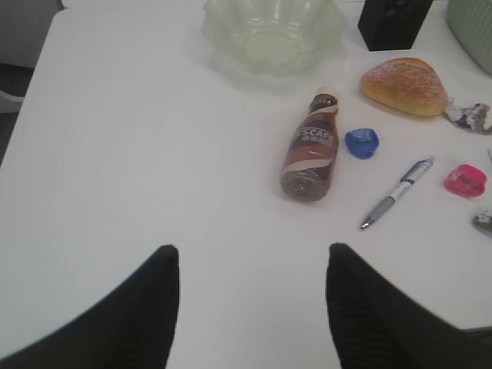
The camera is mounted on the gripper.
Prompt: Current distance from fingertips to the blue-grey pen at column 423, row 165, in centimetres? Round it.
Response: 42

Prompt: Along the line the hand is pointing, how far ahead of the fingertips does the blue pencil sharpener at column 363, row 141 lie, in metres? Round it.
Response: 0.36

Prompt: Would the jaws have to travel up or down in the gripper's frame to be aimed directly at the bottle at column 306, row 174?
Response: down

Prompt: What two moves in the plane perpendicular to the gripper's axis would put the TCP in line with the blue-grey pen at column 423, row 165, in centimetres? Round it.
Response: right: 22 / down: 9

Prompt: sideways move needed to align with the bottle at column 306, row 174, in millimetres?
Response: right: 60

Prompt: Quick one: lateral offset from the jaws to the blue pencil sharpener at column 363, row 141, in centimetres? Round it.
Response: right: 14

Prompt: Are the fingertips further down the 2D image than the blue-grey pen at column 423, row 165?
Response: yes

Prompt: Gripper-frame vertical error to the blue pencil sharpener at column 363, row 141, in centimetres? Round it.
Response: down: 6

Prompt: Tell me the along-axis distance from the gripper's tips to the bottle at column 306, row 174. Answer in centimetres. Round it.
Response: 28

